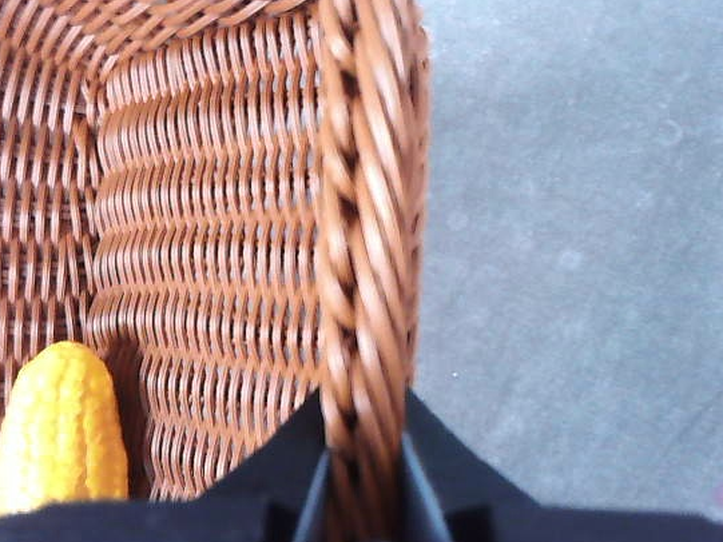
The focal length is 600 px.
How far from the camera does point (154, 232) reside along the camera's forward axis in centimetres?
22.2

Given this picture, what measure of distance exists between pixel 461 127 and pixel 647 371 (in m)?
0.158

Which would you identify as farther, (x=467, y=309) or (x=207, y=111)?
(x=467, y=309)

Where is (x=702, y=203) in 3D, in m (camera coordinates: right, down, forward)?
(0.164, -0.033, 0.290)

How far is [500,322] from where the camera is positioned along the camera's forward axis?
302 millimetres

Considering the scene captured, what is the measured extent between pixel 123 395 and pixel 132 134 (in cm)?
10.0

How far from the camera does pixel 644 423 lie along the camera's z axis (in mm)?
272

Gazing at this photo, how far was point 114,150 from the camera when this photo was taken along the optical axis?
241 mm

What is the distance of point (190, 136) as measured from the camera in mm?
216

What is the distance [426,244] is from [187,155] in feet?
0.483

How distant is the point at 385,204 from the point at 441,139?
0.251 m

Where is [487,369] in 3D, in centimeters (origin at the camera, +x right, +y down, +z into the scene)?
(6.2, 4.9, 29.8)

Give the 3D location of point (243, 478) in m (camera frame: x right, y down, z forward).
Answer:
(-0.016, 0.029, 0.085)

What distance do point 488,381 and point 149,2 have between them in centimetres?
21.8

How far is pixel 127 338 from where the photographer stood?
226 mm

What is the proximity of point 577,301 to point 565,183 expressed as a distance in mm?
62

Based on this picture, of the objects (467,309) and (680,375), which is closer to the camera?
(680,375)

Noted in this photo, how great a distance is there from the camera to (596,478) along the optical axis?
272mm

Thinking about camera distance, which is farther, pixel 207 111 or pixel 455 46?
pixel 455 46

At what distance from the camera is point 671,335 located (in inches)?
10.97

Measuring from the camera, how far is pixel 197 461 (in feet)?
0.650

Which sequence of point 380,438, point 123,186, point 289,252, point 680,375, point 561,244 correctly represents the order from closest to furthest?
point 380,438, point 289,252, point 123,186, point 680,375, point 561,244

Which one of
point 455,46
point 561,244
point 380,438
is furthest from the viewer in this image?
point 455,46
